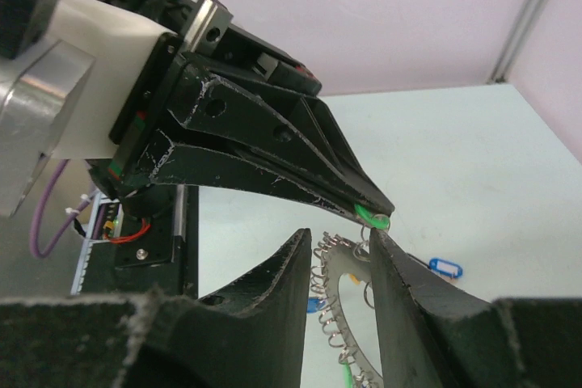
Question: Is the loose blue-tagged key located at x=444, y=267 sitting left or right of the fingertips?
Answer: right

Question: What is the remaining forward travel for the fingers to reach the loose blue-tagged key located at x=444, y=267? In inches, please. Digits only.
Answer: 6.2

